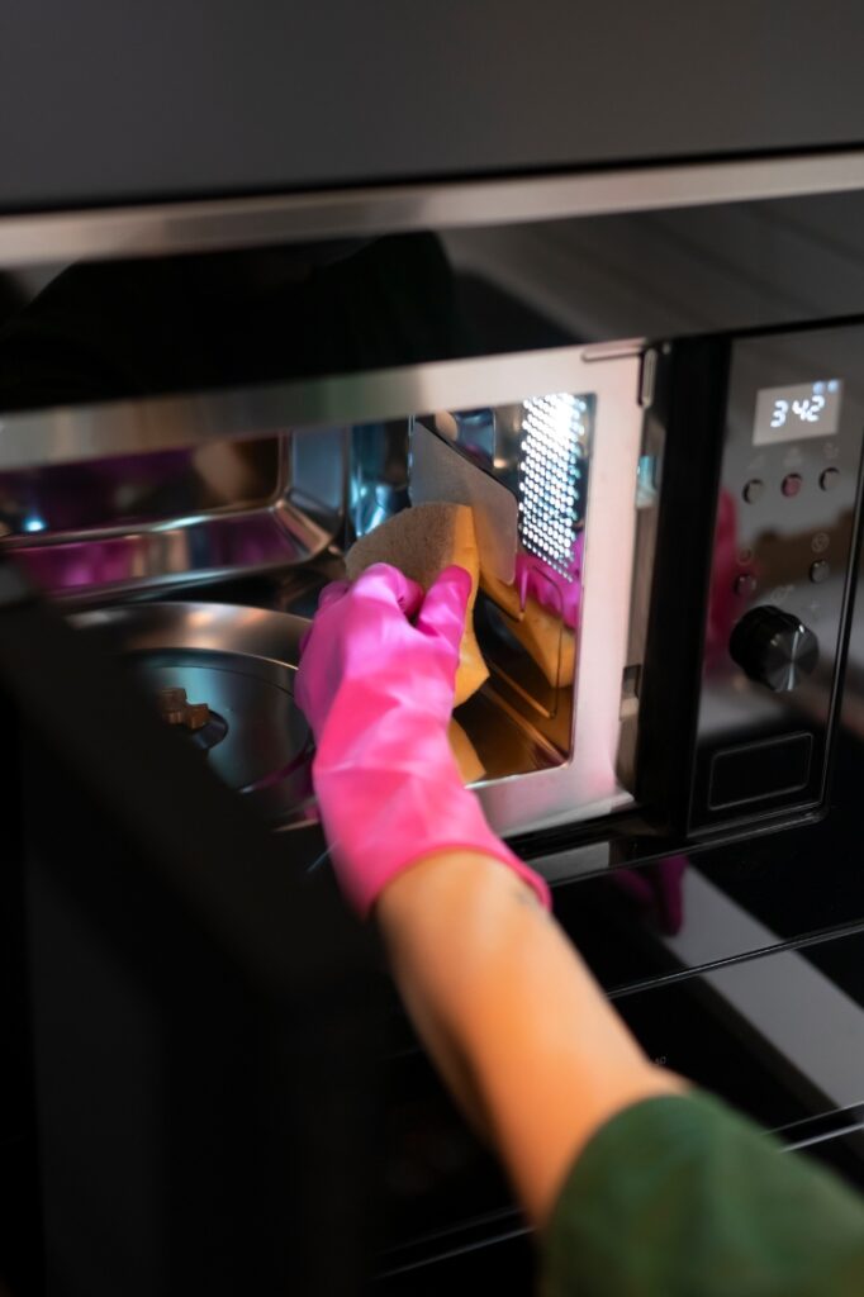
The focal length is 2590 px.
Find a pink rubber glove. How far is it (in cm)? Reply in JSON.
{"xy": [390, 730], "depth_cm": 146.8}
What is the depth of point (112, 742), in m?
1.067
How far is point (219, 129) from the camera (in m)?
1.356
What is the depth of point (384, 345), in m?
1.459
